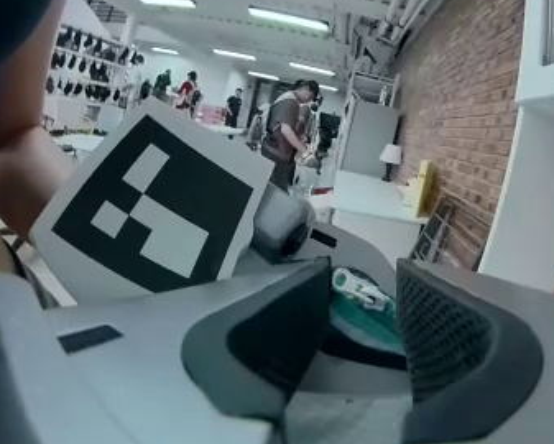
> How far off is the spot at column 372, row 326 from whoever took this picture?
~0.11 metres
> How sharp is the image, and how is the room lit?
The image is rather soft and grainy, and the room is lit by bright ceiling lights.
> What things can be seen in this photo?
A gripper with two dark jaws, a black-and-white square marker, a small white object on something teal, several people, a white table, a lamp, a tall yellow object and a wall.
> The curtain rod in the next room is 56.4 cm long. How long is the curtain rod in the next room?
56.4 cm
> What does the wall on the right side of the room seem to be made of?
Reddish-brown brick
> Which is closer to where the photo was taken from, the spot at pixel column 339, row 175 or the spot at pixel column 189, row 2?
the spot at pixel column 339, row 175
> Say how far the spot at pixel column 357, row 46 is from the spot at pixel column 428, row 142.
~2.37 metres
